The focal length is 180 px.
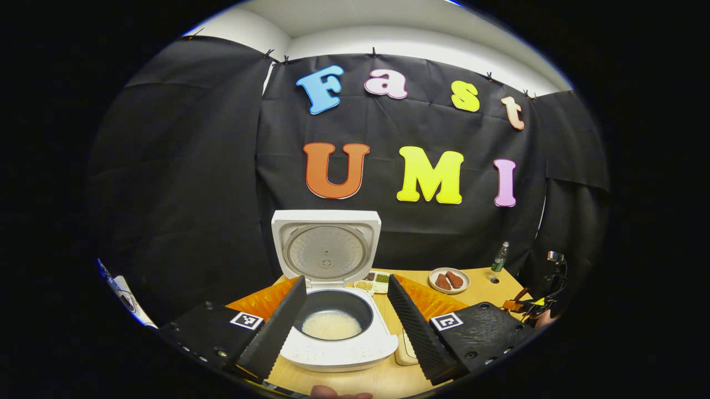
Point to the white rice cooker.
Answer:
(339, 338)

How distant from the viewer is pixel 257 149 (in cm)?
78.0

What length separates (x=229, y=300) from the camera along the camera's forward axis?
594 mm

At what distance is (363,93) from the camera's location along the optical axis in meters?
0.734

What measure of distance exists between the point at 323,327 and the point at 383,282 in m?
0.339

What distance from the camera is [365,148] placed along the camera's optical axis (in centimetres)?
79.0

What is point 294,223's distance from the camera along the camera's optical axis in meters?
0.330

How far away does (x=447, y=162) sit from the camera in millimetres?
759

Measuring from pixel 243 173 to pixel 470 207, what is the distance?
3.689 ft

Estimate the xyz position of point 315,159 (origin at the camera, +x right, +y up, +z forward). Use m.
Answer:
(-0.189, 0.232, 0.809)

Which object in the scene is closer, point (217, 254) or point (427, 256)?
point (217, 254)

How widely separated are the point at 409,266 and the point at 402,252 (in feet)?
0.337

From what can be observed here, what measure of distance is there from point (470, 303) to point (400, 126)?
3.008ft

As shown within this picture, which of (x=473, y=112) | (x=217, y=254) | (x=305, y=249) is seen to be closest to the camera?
(x=305, y=249)

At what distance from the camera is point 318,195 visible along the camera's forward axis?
0.834 metres

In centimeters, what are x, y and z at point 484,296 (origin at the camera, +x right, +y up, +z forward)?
(51.2, -42.3, 46.0)

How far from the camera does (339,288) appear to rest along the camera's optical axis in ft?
1.349

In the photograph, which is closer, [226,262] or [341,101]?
[226,262]
